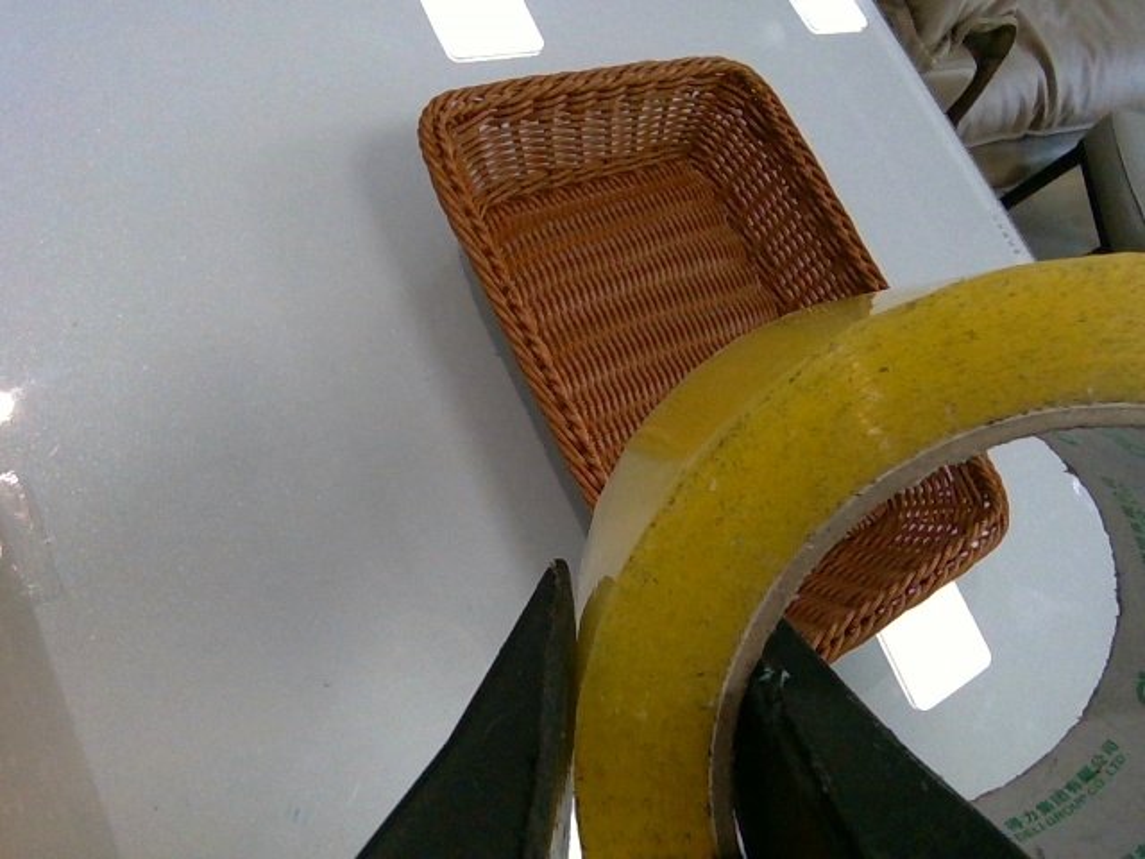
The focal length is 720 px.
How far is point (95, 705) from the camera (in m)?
0.284
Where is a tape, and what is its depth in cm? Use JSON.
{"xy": [829, 410], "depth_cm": 7.1}
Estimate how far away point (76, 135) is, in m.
0.371
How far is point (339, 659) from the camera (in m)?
0.321
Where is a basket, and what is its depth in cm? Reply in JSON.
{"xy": [641, 210], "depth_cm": 45.9}
